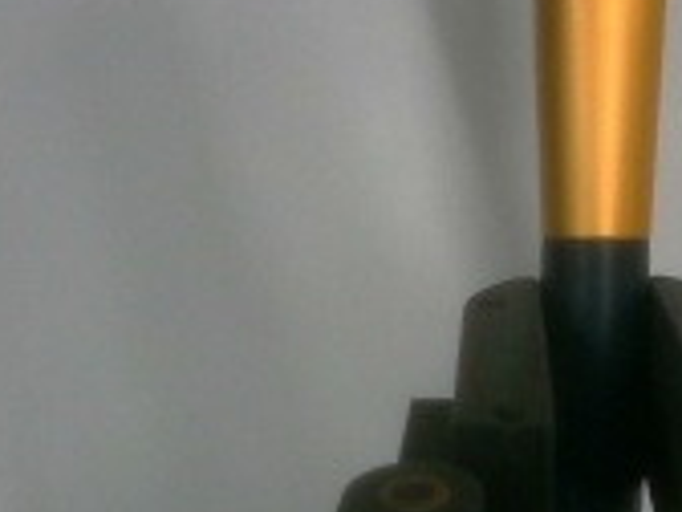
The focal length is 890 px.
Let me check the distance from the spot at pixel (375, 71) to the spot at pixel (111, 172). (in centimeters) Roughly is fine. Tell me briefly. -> I'd say 5 cm.
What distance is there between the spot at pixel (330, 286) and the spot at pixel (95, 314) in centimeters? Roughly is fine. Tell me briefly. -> Looks like 4 cm.
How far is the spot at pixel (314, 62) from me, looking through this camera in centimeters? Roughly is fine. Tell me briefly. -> I'd say 16 cm.
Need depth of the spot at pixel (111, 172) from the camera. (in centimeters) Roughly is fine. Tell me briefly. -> About 16 cm.
